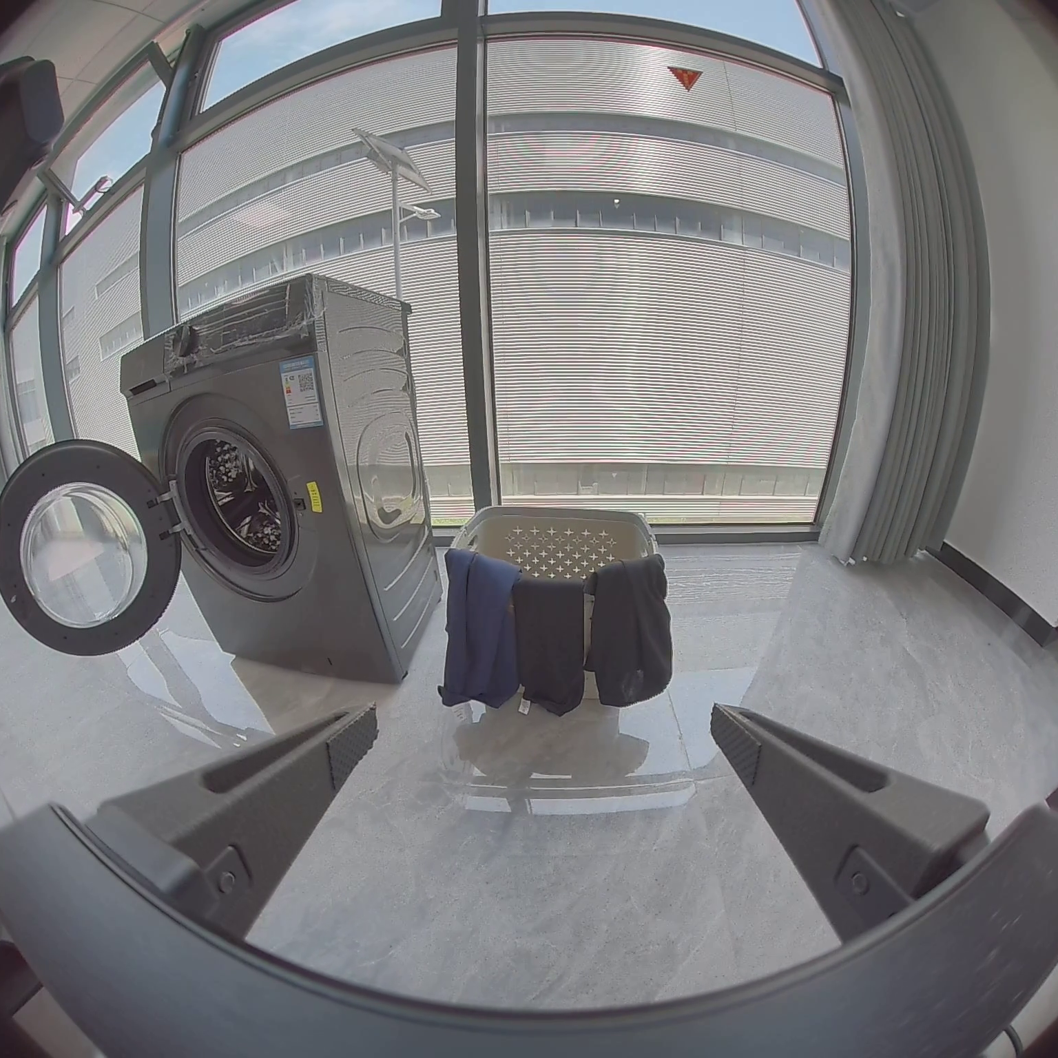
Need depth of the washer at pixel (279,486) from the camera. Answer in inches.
Close to 22.2 in.
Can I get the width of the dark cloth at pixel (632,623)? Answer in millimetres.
It measures about 136 mm.
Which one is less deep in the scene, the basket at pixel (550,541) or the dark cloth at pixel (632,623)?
Pretty sure it's the dark cloth.
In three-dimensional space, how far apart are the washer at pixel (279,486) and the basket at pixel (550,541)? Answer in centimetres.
It's about 58.7 cm.
